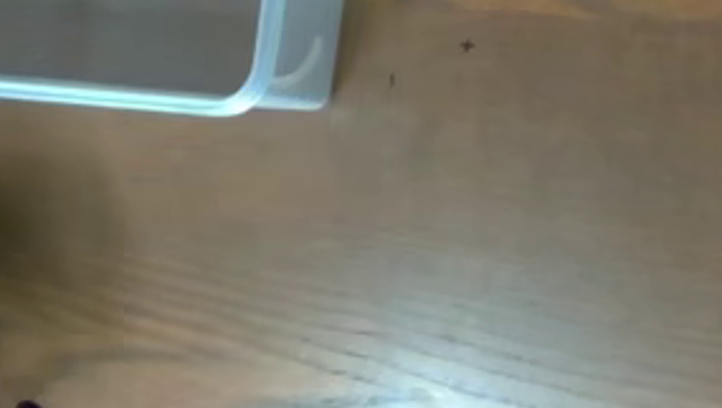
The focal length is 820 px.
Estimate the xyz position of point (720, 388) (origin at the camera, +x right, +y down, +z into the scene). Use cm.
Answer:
(15.5, 8.0, 33.9)

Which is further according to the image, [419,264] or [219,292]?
[219,292]

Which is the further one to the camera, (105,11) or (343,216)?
(105,11)

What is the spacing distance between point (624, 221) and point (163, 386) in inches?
9.52

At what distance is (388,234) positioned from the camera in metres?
0.386

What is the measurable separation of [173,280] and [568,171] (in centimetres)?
20.3

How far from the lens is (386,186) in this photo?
0.387 metres

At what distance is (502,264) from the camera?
1.210 feet

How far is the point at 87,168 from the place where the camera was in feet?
1.435

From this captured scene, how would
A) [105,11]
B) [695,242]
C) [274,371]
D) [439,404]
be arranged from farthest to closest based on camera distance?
[105,11]
[274,371]
[439,404]
[695,242]

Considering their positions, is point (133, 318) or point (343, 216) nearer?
point (343, 216)

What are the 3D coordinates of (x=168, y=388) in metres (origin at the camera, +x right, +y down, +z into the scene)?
(-0.096, 0.094, 0.424)

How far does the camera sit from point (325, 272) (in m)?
0.397

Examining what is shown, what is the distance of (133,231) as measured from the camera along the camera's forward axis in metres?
0.429

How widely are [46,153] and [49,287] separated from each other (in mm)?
70

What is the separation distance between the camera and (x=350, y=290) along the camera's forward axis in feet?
1.288

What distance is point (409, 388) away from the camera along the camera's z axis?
38.4 centimetres

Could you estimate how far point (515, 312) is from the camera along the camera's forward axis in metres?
0.367

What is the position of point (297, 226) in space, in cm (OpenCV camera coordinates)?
(-2.9, 1.1, 40.1)

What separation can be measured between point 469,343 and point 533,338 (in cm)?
2.9

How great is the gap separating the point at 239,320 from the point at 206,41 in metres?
0.138

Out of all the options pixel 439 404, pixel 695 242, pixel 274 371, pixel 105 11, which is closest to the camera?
pixel 695 242

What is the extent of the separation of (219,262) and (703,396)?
0.772 ft
